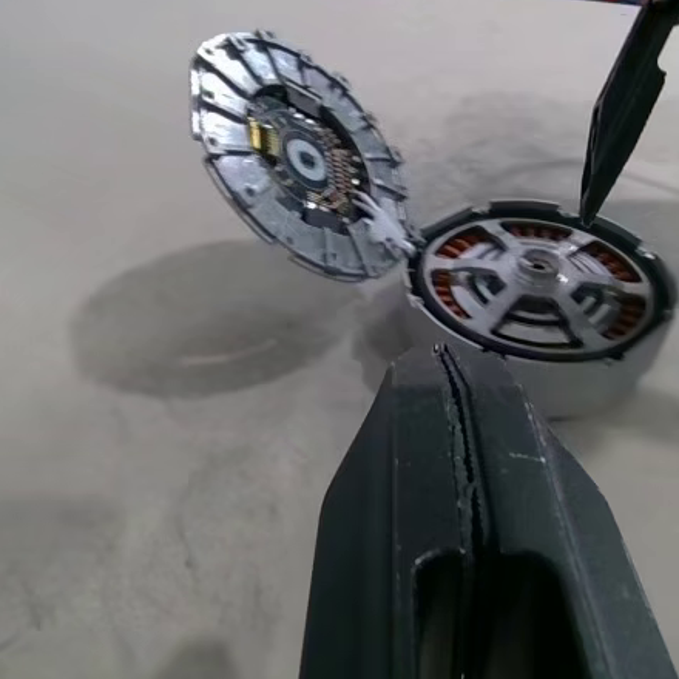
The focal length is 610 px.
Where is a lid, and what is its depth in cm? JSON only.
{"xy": [301, 162], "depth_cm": 19.8}
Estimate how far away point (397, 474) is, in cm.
6.5
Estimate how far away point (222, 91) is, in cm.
18.4
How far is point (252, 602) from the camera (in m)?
0.15
